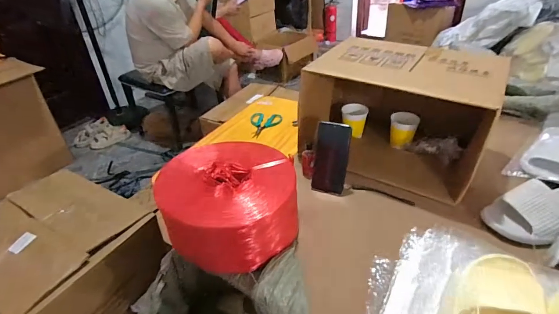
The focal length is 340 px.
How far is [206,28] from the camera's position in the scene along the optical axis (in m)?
2.168

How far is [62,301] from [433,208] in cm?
91.7

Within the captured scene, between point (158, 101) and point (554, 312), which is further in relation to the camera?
point (158, 101)

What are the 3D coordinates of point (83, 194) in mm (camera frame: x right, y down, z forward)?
(-607, 116, 1049)

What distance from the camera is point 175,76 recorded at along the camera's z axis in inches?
78.64

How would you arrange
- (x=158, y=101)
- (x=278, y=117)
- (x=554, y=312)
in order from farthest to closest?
1. (x=158, y=101)
2. (x=278, y=117)
3. (x=554, y=312)

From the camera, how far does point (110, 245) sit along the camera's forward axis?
92.6cm

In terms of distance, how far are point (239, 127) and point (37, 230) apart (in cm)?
65.3

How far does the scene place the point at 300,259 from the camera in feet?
2.080

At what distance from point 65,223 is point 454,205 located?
106.1cm

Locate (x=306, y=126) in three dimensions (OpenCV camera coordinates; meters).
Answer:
(0.068, -0.079, 0.868)

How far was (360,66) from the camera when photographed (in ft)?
2.577

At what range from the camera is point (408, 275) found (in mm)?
568

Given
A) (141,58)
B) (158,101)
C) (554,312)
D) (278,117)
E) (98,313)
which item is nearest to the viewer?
(554,312)

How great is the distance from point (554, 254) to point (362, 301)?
1.112 ft

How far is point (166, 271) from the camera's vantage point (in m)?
0.789

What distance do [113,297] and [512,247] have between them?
3.265 ft

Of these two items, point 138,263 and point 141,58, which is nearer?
point 138,263

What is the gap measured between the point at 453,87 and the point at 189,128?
2.092 metres

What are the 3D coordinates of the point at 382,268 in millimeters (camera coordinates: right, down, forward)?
(191, 205, 626)

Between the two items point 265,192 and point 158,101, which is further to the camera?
point 158,101

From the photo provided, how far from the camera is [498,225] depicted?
0.691m

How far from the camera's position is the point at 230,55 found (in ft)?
7.404
